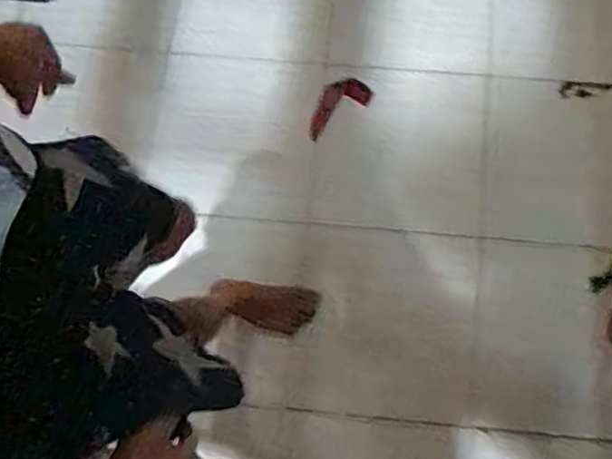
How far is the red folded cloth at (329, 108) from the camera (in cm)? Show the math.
Edge pixels: (308, 135), (372, 90)
Actual span ≈ 19.8 cm
Span in the image = sqrt((372 - 308)^2 + (135 - 90)^2) = 78 px
Focal length ≈ 610 px
Depth = focal length * actual span / span in the image = 610 * 19.8 / 78 = 154.8 cm
